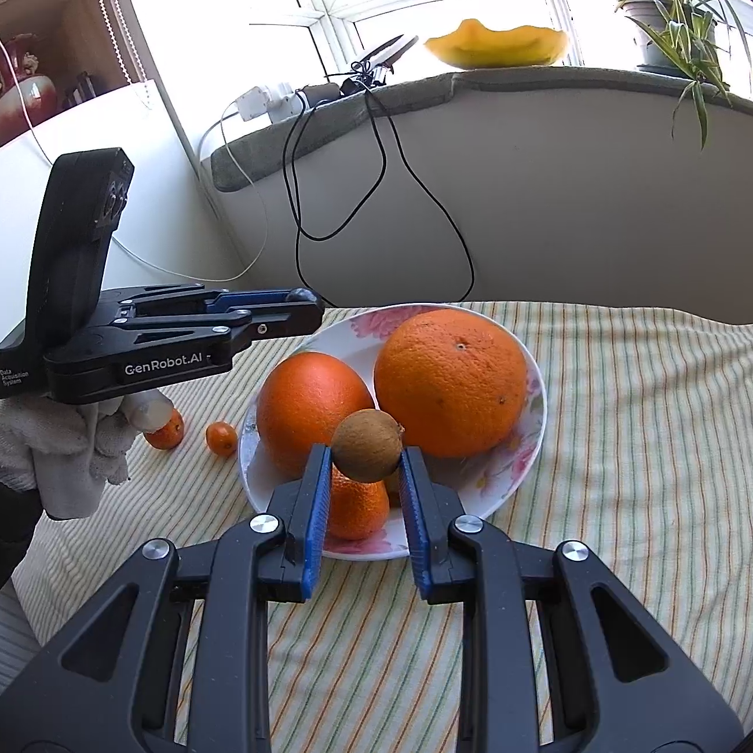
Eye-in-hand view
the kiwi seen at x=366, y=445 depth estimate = 11.4 centimeters
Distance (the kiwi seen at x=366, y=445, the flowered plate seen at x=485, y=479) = 7.2 centimeters
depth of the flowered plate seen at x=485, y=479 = 15.1 centimeters
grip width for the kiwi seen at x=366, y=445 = 2.4 centimeters
